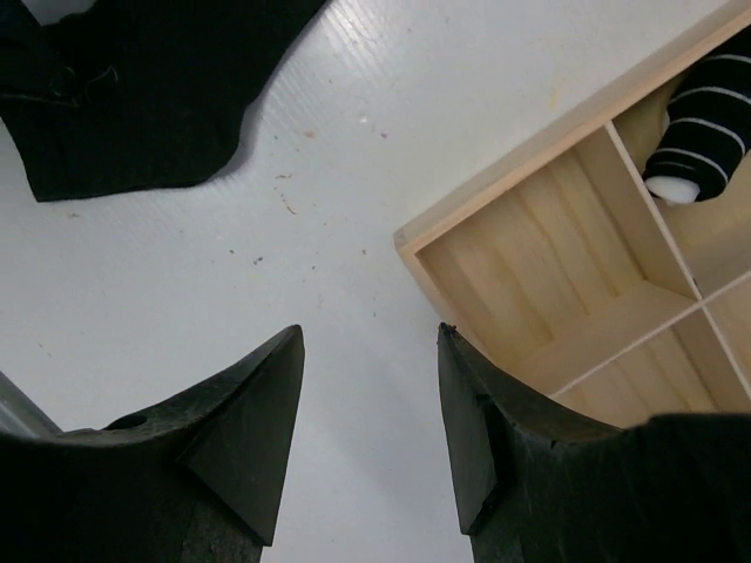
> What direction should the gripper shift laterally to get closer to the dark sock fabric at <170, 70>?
left
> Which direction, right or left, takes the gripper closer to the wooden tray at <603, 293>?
right
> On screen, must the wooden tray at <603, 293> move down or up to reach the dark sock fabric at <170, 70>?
up
